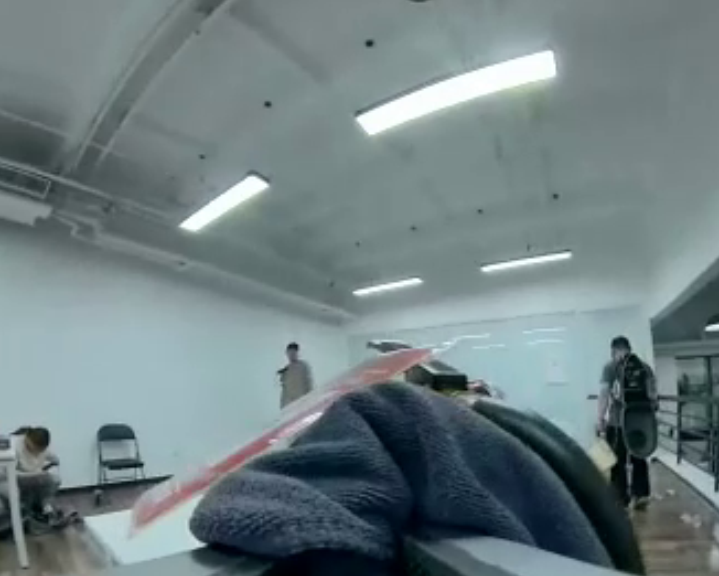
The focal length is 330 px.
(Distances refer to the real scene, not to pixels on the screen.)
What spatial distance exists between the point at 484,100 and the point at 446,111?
1.202ft

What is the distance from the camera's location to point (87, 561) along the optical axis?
4.533 ft

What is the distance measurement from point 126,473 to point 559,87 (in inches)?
239.33

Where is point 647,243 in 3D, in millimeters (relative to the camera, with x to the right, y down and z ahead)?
(4244, -859, 4157)

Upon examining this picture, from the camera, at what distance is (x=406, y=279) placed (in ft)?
17.586

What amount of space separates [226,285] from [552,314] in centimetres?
515.1

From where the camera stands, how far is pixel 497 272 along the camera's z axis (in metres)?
5.676

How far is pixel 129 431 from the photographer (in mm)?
3211

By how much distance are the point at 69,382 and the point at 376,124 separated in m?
3.925

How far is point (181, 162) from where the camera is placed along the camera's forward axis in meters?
3.563

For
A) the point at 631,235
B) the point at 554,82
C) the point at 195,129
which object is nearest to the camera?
the point at 554,82

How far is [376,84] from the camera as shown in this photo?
2852 millimetres

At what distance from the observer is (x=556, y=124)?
10.231 feet

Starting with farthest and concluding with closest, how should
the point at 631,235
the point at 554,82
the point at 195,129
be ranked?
the point at 631,235, the point at 195,129, the point at 554,82

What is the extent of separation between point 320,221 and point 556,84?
11.535 feet

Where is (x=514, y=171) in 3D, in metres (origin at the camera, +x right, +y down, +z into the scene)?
(1.889, -1.499, 3.948)

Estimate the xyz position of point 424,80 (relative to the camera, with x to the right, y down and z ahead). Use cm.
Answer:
(55.2, -183.3, 279.3)

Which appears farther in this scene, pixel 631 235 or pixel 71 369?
pixel 631 235

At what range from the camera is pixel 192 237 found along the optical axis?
420.3 cm

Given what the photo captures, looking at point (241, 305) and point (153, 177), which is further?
point (241, 305)

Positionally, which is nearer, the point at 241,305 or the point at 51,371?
the point at 51,371

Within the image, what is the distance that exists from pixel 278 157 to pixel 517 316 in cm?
428.3

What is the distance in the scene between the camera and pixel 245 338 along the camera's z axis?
16.545 ft
